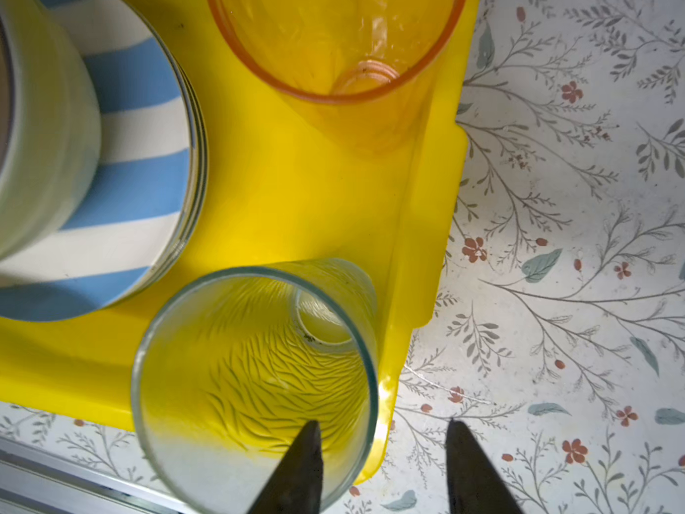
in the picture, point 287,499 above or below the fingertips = below
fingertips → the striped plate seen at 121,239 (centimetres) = 21.0
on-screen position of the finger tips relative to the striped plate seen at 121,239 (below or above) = below
